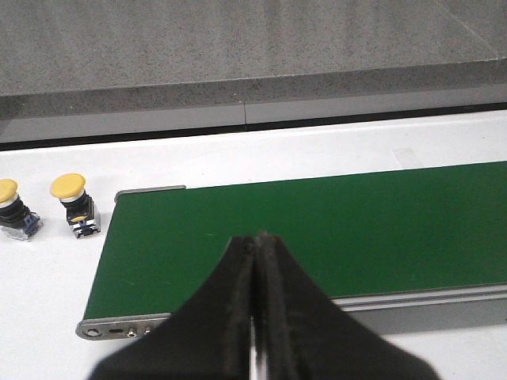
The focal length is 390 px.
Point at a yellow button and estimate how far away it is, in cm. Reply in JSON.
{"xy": [67, 185], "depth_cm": 44.1}
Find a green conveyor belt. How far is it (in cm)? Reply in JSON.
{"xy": [421, 229], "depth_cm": 37.4}
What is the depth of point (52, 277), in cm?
43.8
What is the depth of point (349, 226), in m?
0.382
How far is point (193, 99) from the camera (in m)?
0.584
